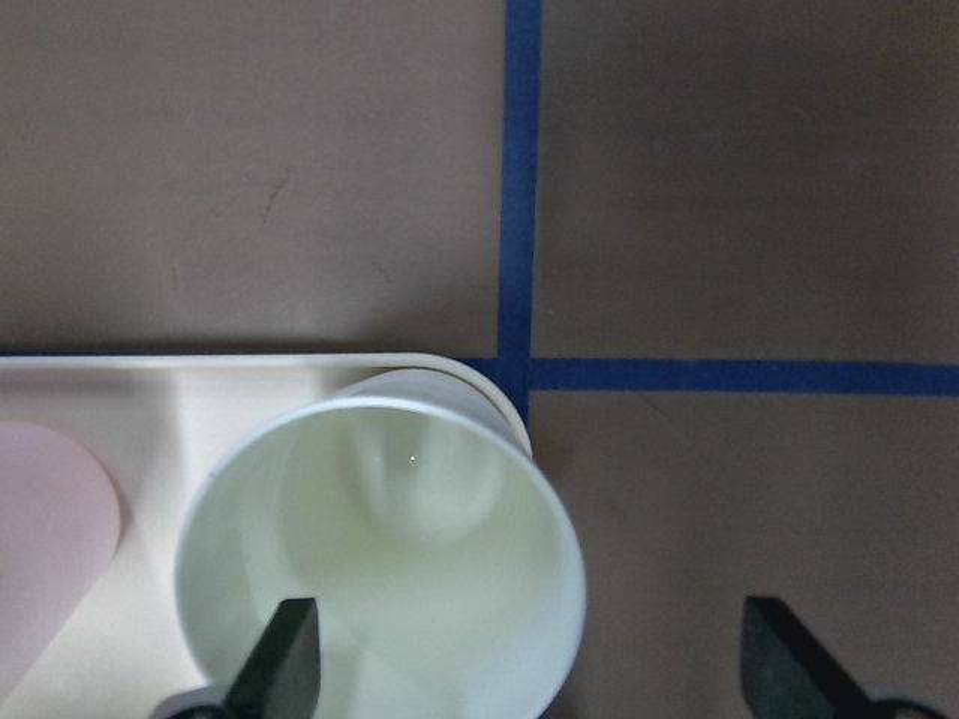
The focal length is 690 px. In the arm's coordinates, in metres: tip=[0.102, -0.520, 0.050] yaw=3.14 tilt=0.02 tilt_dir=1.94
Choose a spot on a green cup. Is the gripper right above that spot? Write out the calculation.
Green cup: pixel (376, 553)
Going straight down, the gripper lands at: (537, 611)
Error right in the picture ≈ -0.045 m
Error up in the picture ≈ -0.006 m, after correcting for the viewing angle (in raw pixels, the point is above the landing spot)
Picture right, in the arm's axes = (cos(yaw), sin(yaw)) = (cos(3.14), sin(3.14)) = (-1.000, 0.002)
Picture up, in the arm's axes = (-sin(yaw), cos(yaw)) = (-0.002, -1.000)
Move = error right × picture right + error up × picture up = -0.045 × (-1.000, 0.002) + (-0.006) × (-0.002, -1.000) = (0.045, 0.006) m
Target = tip + move = (0.102, -0.520) + (0.045, 0.006) = (0.147, -0.514) m
Length of the move = √(0.045² + 0.006²) = 0.045 m
Lined up (within 0.02 m)? 0.045 ≥ 0.02, so no
